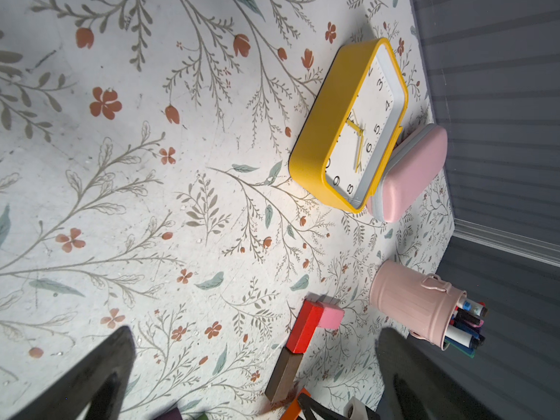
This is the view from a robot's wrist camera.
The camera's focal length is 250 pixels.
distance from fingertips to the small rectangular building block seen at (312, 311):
23.7 cm
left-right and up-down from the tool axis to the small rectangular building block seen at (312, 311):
6.9 cm to the right; 16.6 cm down
